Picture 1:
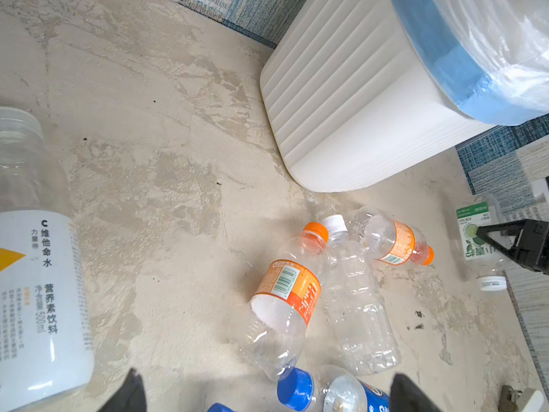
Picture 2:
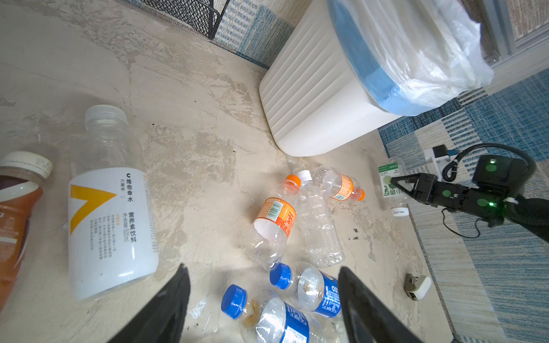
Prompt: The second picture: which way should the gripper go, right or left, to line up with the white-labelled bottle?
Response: Left

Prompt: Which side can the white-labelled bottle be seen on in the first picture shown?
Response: Left

